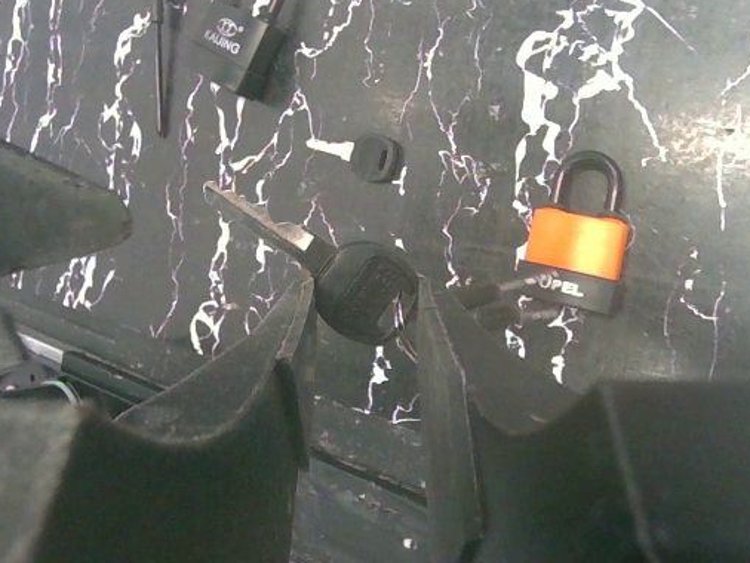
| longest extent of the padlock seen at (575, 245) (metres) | 0.071 |
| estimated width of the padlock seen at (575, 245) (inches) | 1.7 |
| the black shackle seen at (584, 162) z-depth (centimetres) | 30.1 |
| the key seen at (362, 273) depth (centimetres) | 14.6 |
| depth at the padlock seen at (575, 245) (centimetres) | 28.4 |
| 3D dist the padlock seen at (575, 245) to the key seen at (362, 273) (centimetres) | 16.5 |
